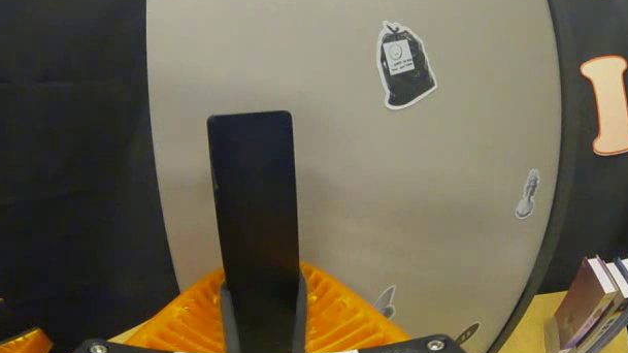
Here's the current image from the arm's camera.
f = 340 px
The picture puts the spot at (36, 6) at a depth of 52 centimeters.
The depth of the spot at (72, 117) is 71 centimeters.
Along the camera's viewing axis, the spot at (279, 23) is 14 centimeters out.
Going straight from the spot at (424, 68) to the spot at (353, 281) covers 13 centimeters.
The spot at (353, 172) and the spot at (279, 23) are 9 centimeters apart.
